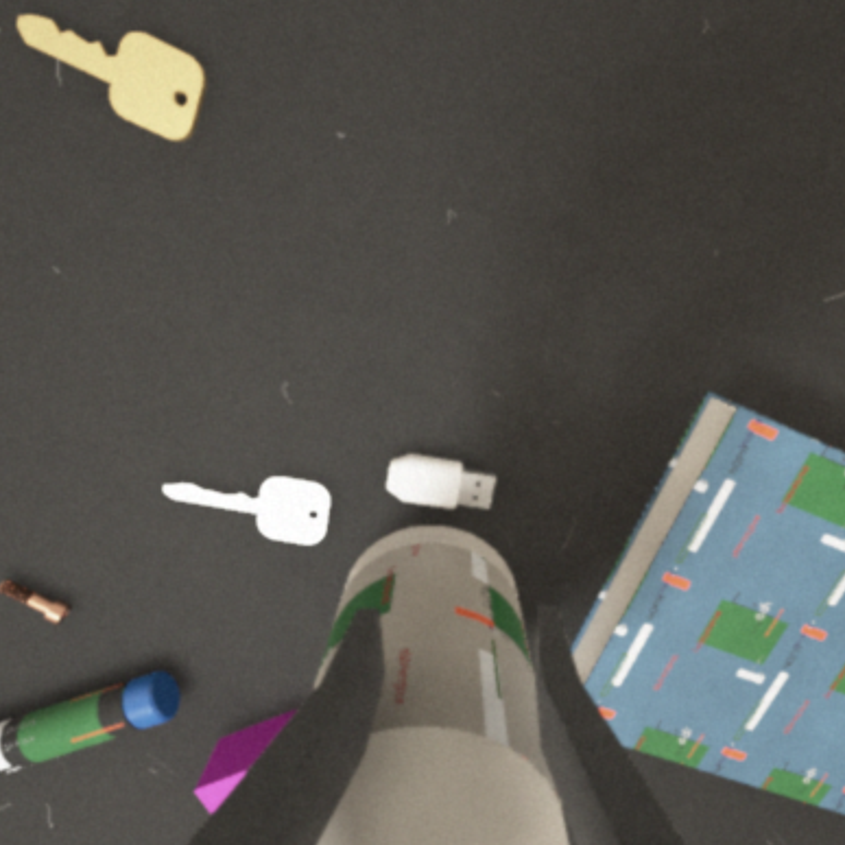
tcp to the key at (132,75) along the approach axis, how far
8.7 centimetres from the fingertips.
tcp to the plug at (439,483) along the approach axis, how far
8.3 centimetres from the fingertips.
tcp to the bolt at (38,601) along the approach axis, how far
7.5 centimetres from the fingertips.
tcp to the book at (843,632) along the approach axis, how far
7.4 centimetres from the fingertips.
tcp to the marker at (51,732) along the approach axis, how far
6.1 centimetres from the fingertips.
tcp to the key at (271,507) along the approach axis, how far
8.4 centimetres from the fingertips.
